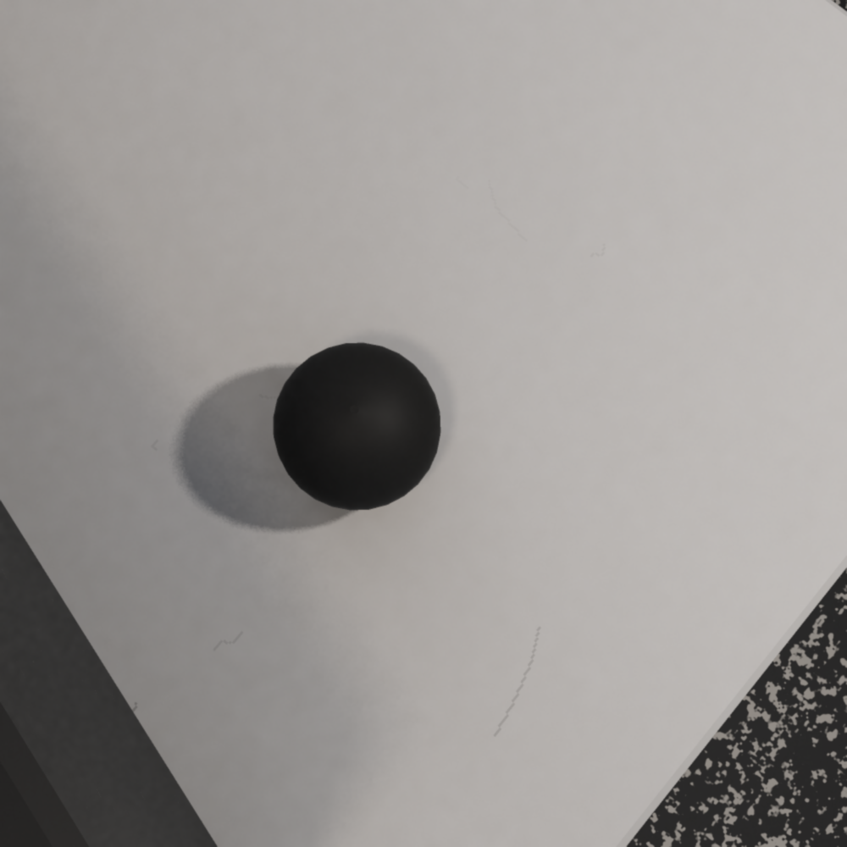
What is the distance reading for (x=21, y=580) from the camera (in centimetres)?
42.0

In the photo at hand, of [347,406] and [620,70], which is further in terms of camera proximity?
[620,70]

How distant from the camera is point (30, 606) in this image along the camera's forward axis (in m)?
0.407

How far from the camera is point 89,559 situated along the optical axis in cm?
47.6

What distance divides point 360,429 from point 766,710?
2.417 feet

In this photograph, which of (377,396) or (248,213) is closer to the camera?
(377,396)

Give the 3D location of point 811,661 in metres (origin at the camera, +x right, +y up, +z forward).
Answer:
(0.225, -0.138, 1.134)

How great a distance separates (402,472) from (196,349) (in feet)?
0.231

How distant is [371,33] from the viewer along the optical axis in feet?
1.649

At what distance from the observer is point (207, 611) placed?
1.555ft

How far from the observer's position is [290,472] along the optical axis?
0.456m

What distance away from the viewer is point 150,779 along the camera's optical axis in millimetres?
420

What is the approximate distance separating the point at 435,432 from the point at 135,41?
0.135 meters

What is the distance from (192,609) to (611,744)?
10.6cm

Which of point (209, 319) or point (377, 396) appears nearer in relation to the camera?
point (377, 396)

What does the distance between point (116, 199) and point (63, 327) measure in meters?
0.035

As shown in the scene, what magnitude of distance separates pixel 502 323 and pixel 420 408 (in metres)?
0.048

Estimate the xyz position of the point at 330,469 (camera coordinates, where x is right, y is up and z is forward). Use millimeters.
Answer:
(-21, -11, 446)

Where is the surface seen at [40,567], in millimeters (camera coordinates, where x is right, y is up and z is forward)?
(-92, -35, 470)

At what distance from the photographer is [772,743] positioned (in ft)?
3.690

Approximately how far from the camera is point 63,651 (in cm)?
41.4
